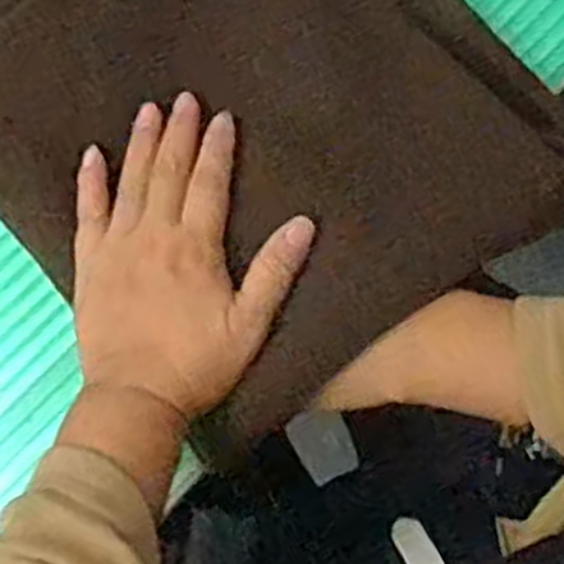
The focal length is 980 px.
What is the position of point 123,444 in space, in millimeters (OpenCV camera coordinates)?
(-67, 68, 430)

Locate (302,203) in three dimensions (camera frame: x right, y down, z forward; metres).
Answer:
(0.010, -0.039, 0.489)

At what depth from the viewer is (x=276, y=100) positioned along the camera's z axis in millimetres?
506

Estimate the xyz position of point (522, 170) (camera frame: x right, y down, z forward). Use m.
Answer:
(0.122, -0.056, 0.488)

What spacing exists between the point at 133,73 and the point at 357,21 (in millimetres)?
122

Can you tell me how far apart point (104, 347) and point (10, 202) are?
10.5 cm

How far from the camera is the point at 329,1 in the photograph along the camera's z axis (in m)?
0.513

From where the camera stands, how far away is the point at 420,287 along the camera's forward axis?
0.475 m

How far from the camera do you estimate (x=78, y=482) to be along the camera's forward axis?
0.411m

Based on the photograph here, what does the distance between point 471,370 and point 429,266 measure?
0.055 m

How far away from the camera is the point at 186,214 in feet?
1.580

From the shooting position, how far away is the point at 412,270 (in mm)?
476

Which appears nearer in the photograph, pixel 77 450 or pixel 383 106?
pixel 77 450

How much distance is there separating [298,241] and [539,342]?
0.121 m

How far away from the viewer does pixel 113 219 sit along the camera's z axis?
493mm

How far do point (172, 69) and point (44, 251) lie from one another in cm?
11.5

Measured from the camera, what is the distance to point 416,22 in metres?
0.517

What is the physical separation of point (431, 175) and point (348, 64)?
0.076m

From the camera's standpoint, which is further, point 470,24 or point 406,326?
point 470,24

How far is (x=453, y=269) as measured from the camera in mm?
475

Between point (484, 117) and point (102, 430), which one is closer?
point (102, 430)
